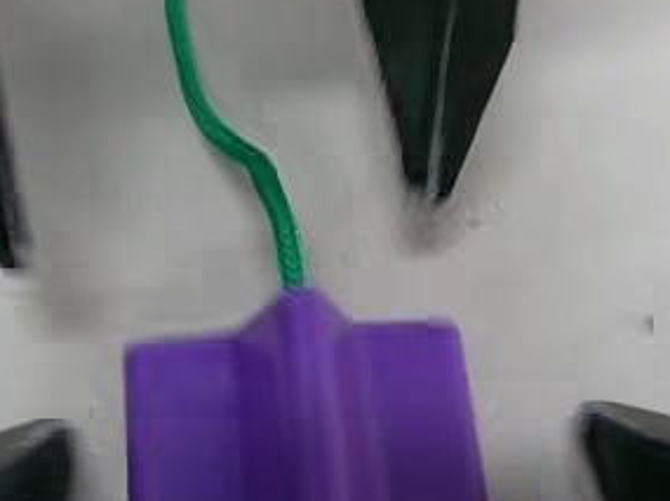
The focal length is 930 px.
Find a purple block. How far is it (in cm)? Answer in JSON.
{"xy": [304, 452], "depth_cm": 8.4}
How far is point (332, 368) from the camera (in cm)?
8.8
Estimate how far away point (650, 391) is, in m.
0.108
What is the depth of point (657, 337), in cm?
11.0
